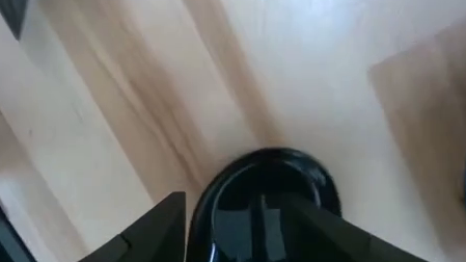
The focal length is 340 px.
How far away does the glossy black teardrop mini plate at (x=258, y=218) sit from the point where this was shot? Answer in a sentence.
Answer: It's roughly 11.8 centimetres from the lens.
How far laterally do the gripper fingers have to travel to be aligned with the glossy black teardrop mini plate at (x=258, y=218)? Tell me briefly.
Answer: Roughly 0.9 centimetres to the right.
